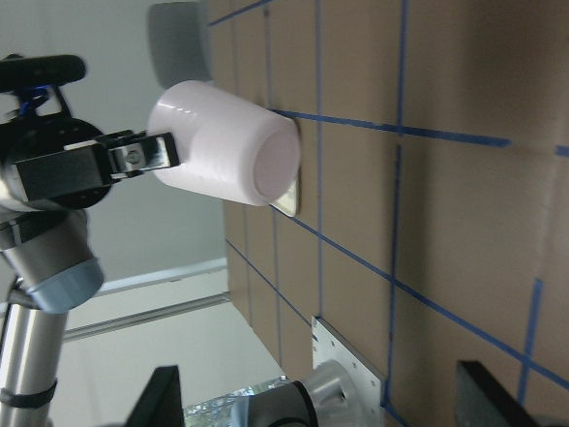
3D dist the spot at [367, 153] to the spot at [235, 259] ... 25.6 in
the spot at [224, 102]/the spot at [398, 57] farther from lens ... the spot at [398, 57]
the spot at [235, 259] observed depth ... 47.6 in
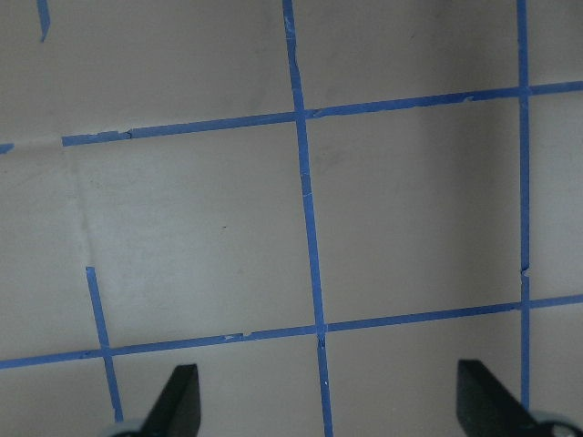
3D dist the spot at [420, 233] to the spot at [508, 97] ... 6.7 in
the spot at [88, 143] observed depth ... 17.6 in
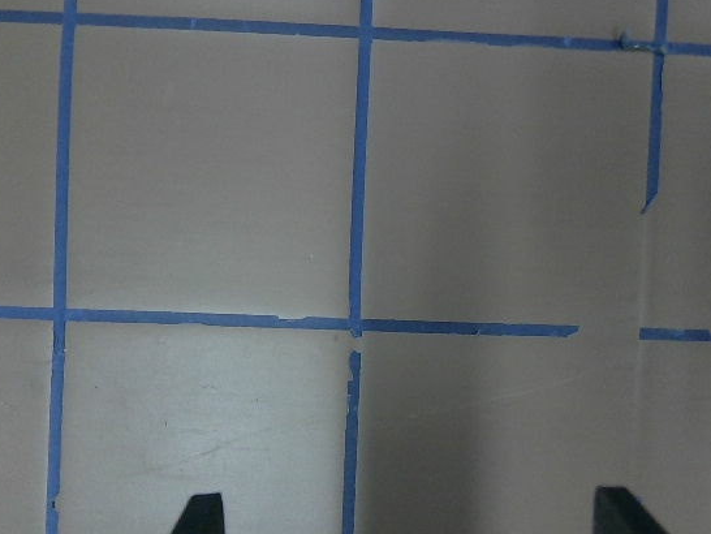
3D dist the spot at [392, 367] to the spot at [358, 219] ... 5.0 in
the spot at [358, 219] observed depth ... 19.7 in
